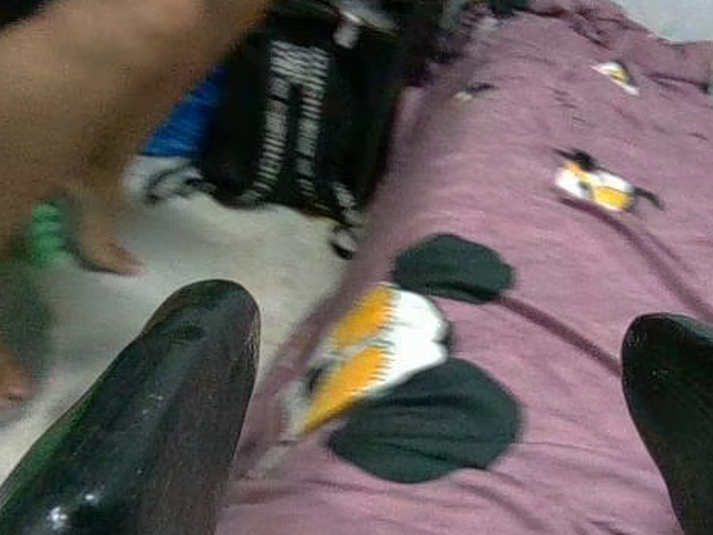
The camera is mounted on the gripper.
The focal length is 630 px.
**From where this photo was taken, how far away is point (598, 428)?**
13.1 in, roughly.

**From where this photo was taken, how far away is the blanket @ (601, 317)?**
17.0 in, roughly.

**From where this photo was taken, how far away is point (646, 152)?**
30.6 in, roughly.

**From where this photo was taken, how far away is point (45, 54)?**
19.8 in, roughly.

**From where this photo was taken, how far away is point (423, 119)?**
39.7 in, roughly.

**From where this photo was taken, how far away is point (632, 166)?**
28.4 in, roughly.

